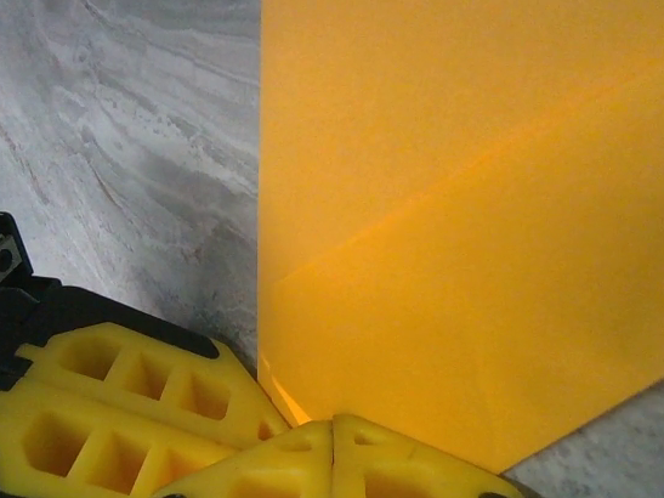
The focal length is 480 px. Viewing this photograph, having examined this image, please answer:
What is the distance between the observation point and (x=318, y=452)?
7.5cm

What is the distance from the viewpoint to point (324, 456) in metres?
0.074

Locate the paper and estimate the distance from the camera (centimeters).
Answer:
(484, 215), 6.0 centimeters

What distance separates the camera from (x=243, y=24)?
0.091 m

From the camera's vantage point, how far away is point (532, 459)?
65 mm

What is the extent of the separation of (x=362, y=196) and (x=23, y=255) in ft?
0.356

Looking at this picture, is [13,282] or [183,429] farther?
[13,282]

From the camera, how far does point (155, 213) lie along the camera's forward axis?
13.9cm

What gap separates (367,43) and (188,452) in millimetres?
77

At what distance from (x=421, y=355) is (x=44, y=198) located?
0.227 meters

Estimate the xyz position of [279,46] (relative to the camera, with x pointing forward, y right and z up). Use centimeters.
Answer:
(8.3, -0.9, 3.5)

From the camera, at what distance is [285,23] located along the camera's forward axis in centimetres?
8.1

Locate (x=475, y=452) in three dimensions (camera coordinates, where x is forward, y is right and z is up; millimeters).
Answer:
(70, 21, -30)

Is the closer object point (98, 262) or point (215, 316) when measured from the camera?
point (215, 316)

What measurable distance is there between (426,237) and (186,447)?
0.196 ft

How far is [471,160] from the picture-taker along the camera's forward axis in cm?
6.0

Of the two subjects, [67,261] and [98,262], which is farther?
[67,261]

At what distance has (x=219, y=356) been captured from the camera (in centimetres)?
11.1
